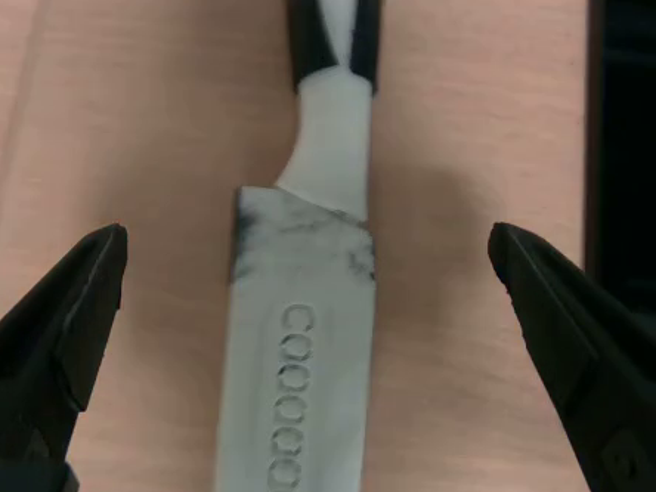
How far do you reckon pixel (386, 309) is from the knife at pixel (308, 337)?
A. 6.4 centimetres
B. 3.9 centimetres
B.
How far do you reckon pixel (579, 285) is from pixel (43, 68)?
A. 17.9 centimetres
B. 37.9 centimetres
A.
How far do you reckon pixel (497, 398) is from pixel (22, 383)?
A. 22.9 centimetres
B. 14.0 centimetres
B.
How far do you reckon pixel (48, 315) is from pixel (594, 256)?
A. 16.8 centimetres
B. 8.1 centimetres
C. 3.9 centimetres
A.
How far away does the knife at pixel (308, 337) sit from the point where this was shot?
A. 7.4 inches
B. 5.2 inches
B.
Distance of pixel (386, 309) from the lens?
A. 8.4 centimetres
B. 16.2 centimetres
B.
